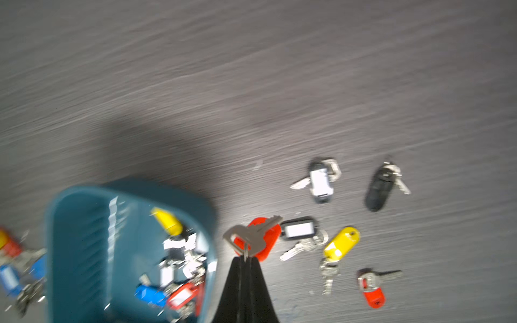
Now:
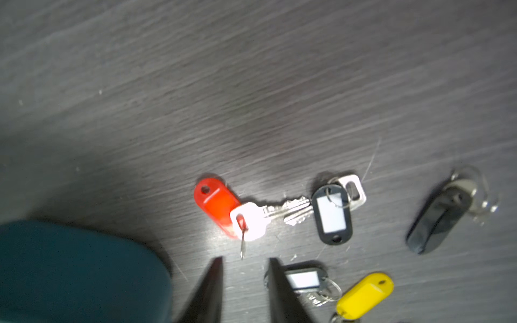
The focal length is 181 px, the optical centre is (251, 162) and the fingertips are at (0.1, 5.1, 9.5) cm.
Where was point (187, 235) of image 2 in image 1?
[231, 195]
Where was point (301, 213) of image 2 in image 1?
[302, 182]
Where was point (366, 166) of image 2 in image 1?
[339, 155]
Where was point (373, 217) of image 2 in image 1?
[344, 187]
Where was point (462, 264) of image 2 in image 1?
[399, 221]
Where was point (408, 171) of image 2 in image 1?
[362, 159]
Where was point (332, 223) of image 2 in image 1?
[320, 188]
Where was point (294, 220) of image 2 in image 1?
[298, 186]
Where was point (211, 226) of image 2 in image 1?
[247, 189]
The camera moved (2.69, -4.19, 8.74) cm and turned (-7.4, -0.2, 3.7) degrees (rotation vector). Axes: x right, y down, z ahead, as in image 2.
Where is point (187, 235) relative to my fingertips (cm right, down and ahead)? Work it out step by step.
Match in image 1: (231, 195)
Lens distortion: small
Corrected for the turn = (231, 195) rotated by (7.4, 0.2, -3.7) degrees = (233, 172)
Disparity in y = 172 - 235 = -63 px
Pixels from centre = 172 - 162 = 10 px
Depth = (focal length · move down - pixels from centre · move ahead) / disparity = (181 · (-4.19) - 10 · 8.74) / (-63) = (-758.39 - 87.4) / (-63) = -845.79 / (-63) = 13.4 cm
Right of the camera ≈ -4.7 cm
Down from the camera ≈ 5.1 cm
From the fingertips = (right, down, depth) - fingertips = (-4.7, 5.1, 13.4) - (0.1, 5.1, 9.5) = (-4.8, 0.0, 3.9) cm
Between the fingers? no
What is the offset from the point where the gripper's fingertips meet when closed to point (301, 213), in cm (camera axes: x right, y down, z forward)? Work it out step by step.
Match in image 1: (302, 182)
Lens distortion: small
Corrected for the turn = (302, 182) rotated by (7.4, 0.2, -3.7) degrees = (303, 155)
Disparity in y = 155 - 213 = -58 px
Pixels from centre = 155 - 162 = -7 px
Depth = (focal length · move down - pixels from centre · move ahead) / disparity = (181 · (-4.19) - (-7) · 8.74) / (-58) = (-758.39 - (-61.18)) / (-58) = -697.21 / (-58) = 12.0 cm
Right of the camera ≈ 3.3 cm
Down from the camera ≈ 3.2 cm
From the fingertips = (right, down, depth) - fingertips = (3.3, 3.2, 12.0) - (0.1, 5.1, 9.5) = (3.2, -1.9, 2.5) cm
Between the fingers? no
